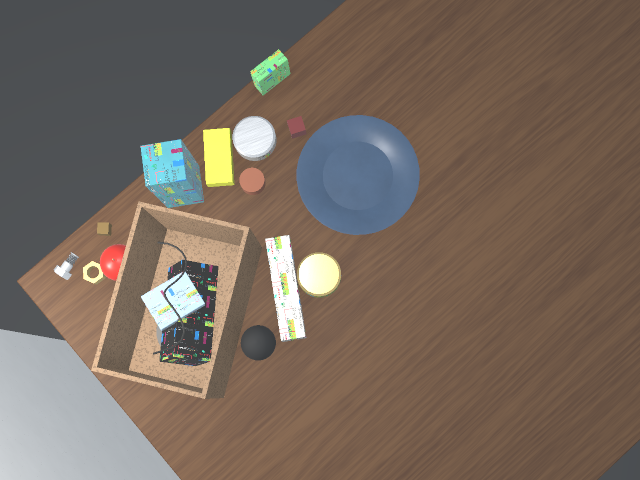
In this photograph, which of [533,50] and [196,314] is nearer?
[196,314]

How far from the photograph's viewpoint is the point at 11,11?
2868 mm

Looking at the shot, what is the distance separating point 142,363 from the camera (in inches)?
67.53

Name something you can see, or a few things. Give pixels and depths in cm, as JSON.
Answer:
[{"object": "nut", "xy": [89, 269], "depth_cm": 174.3}, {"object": "cube", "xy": [296, 127], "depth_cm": 175.5}]

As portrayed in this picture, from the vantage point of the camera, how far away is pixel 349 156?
5.801 feet

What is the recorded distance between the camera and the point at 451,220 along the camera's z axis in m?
1.743

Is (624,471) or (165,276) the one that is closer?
(165,276)

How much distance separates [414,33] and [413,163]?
0.277 m

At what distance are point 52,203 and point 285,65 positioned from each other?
4.222ft

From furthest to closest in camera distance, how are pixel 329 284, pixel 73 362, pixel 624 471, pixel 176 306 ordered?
pixel 624 471 > pixel 73 362 > pixel 329 284 > pixel 176 306

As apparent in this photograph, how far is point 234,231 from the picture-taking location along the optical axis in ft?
5.148

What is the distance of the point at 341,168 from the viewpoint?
176.5cm

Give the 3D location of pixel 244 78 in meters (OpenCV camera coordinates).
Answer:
(-0.238, -0.509, 2.802)

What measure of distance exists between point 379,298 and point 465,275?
0.173 m

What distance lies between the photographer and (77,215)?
2.747 m

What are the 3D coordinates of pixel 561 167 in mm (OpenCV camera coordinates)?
(477, -143, 1753)

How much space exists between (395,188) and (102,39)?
1.481 meters

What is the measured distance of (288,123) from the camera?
1.757m
